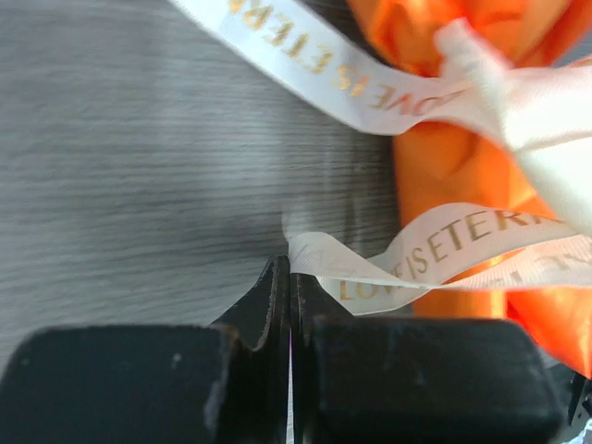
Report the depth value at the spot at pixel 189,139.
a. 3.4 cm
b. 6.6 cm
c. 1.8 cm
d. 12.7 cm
d
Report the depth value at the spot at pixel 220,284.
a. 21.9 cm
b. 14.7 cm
b
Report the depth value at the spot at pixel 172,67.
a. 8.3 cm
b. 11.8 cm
b
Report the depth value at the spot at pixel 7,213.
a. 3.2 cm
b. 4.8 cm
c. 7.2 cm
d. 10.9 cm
d
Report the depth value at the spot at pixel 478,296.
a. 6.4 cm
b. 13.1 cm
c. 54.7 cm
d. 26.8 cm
b
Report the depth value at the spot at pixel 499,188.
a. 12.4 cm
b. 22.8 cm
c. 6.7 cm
a
